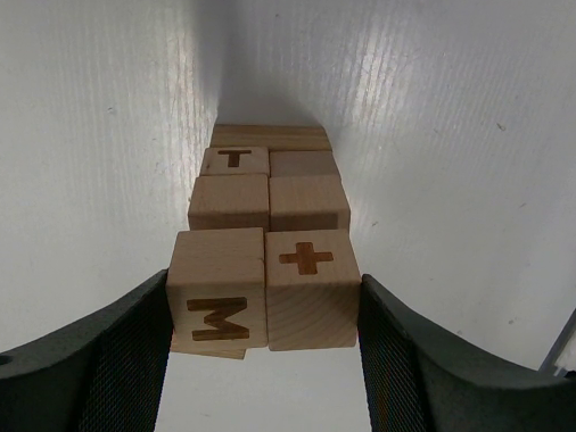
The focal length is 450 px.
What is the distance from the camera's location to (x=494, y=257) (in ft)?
0.976

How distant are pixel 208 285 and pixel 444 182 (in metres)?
0.180

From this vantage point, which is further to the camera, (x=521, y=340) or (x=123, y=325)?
(x=521, y=340)

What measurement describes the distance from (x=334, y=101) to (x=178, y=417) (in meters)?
0.290

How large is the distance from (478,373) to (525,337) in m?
0.323

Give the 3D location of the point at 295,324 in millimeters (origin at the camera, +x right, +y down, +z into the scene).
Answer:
(2, 35, 143)

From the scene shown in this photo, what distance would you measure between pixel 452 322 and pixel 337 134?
0.177 m

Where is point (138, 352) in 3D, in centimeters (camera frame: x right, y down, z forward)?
(-3.8, 3.5, 11.1)

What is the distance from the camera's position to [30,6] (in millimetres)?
199

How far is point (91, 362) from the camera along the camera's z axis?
3.37 inches

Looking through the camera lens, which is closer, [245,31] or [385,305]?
[385,305]

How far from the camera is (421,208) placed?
0.894 ft

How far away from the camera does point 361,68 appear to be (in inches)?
8.86

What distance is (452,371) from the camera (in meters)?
0.069

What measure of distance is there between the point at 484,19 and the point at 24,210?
0.266 meters

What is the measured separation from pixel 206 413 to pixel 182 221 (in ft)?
0.625

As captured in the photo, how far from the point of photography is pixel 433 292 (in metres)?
0.311

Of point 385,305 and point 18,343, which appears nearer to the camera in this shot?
point 385,305

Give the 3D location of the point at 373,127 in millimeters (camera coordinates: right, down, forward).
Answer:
(46, -47, 242)

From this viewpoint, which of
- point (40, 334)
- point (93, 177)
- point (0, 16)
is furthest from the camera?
point (40, 334)

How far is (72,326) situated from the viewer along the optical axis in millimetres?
97

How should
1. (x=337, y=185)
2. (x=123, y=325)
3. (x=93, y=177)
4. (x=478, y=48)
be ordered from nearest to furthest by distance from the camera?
(x=123, y=325) < (x=337, y=185) < (x=478, y=48) < (x=93, y=177)

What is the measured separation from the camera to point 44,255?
0.890 feet
